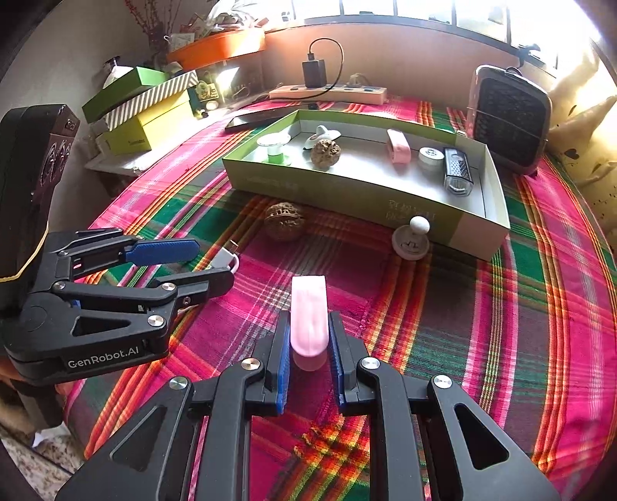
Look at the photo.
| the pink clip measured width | 1.8 cm |
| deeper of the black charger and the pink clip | the black charger |
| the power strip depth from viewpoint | 40.2 cm |
